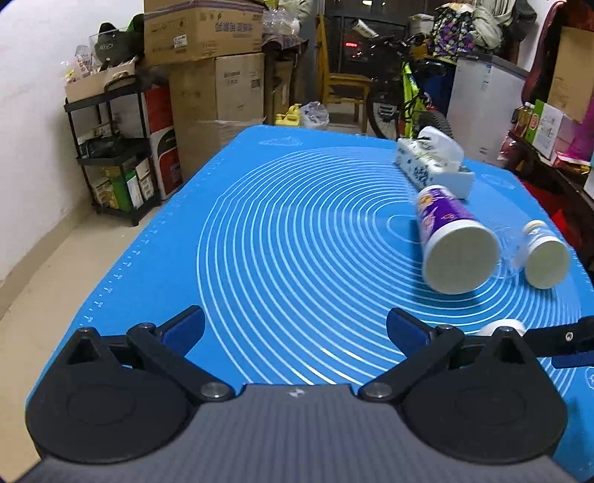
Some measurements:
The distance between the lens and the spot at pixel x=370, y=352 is 8 inches.
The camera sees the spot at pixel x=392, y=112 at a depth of 45 inches.
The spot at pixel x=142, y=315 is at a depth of 8 inches.
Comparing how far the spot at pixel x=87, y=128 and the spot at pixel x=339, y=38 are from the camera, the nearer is the spot at pixel x=87, y=128.
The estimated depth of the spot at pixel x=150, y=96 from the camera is 34 inches.
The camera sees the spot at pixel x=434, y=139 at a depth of 15 inches.
